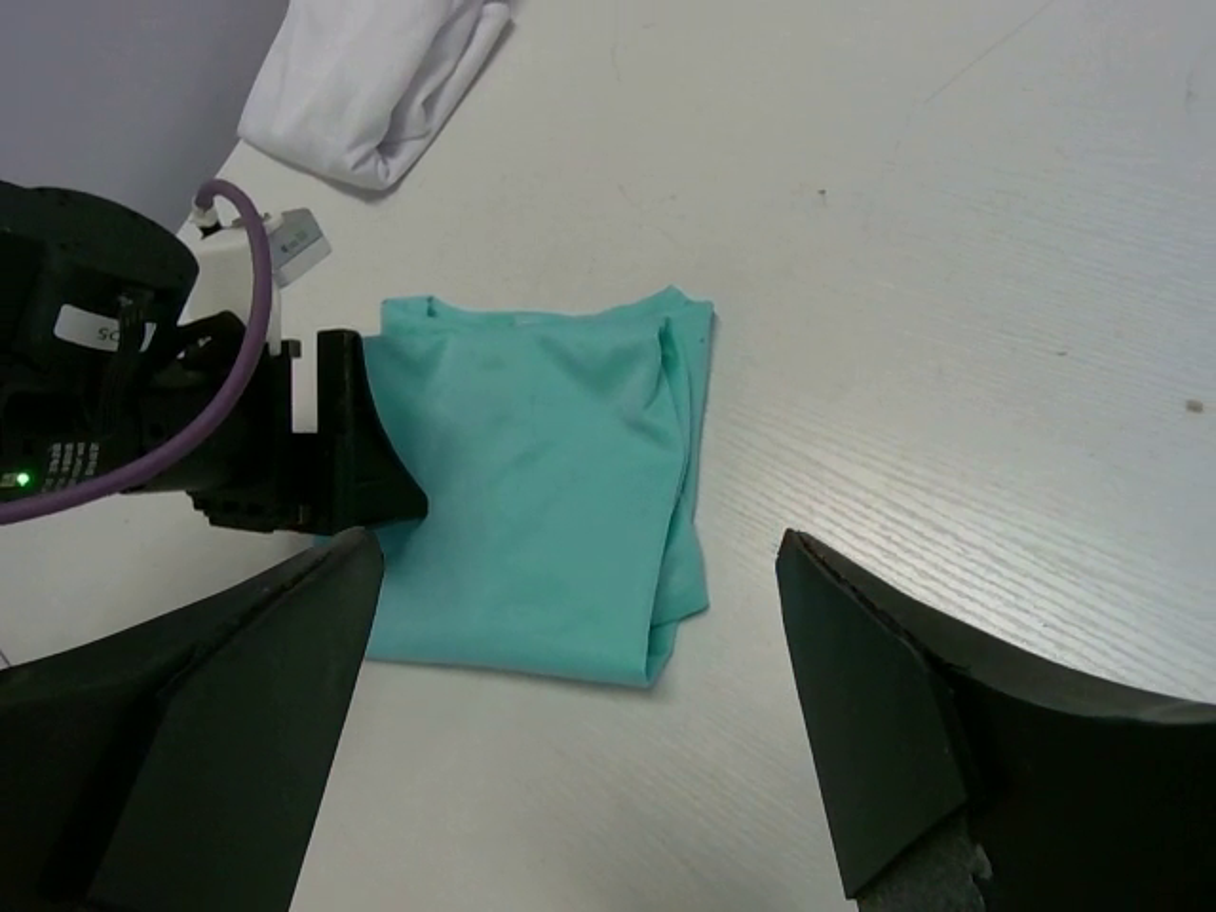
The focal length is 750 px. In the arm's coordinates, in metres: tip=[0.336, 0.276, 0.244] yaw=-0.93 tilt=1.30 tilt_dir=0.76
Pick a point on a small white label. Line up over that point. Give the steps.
Small white label: pixel (82, 327)
Going straight down, the gripper lands at: (774, 675)
Offset right in the image ≈ -0.193 m
Offset up in the image ≈ 0.099 m
Image right, in the arm's axes = (cos(yaw), sin(yaw)) = (cos(-0.93), sin(-0.93)) = (0.598, -0.802)
Image up, in the arm's axes = (-sin(yaw), cos(yaw)) = (0.802, 0.598)
Move = offset right × image right + offset up × image up = -0.193 × (0.598, -0.802) + 0.099 × (0.802, 0.598) = (-0.036, 0.214) m
Goal = tip + move = (0.336, 0.276) + (-0.036, 0.214) = (0.300, 0.490) m
Distance to move = √((-0.036)² + 0.214²) = 0.217 m
Lined up to begin with (within 0.02 m)? 0.217 ≥ 0.02, so no
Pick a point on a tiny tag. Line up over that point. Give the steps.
Tiny tag: pixel (297, 242)
Going straight down, the gripper lands at: (774, 675)
Offset right in the image ≈ -0.195 m
Offset up in the image ≈ 0.197 m
Image right, in the arm's axes = (cos(yaw), sin(yaw)) = (cos(-0.93), sin(-0.93)) = (0.598, -0.802)
Image up, in the arm's axes = (-sin(yaw), cos(yaw)) = (0.802, 0.598)
Move = offset right × image right + offset up × image up = -0.195 × (0.598, -0.802) + 0.197 × (0.802, 0.598) = (0.041, 0.274) m
Goal = tip + move = (0.336, 0.276) + (0.041, 0.274) = (0.377, 0.550) m
Distance to move = √(0.041² + 0.274²) = 0.277 m
Lined up to begin with (within 0.02 m)? 0.277 ≥ 0.02, so no
